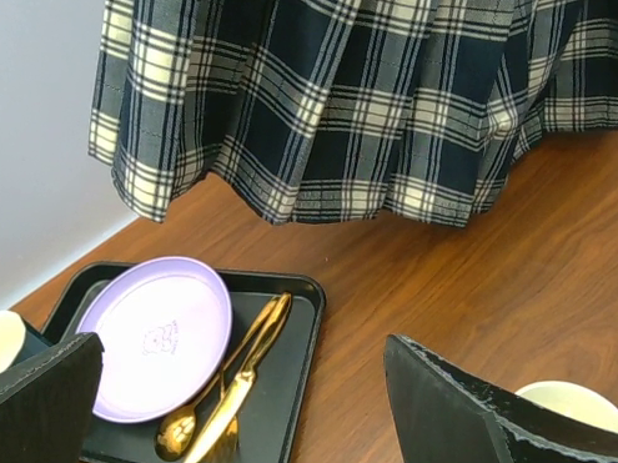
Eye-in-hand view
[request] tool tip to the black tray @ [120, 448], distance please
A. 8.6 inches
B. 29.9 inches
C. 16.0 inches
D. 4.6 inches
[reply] C
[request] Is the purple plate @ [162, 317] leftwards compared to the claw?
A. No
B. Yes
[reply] B
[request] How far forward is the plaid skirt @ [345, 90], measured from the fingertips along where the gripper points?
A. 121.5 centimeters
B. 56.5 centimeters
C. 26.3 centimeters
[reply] C
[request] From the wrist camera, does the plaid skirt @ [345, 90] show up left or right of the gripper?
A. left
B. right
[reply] B
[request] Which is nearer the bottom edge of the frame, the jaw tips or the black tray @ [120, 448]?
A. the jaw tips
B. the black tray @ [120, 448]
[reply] B
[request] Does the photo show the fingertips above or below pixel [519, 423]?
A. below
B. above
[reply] B
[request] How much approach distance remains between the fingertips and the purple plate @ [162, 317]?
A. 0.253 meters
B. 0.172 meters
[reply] A
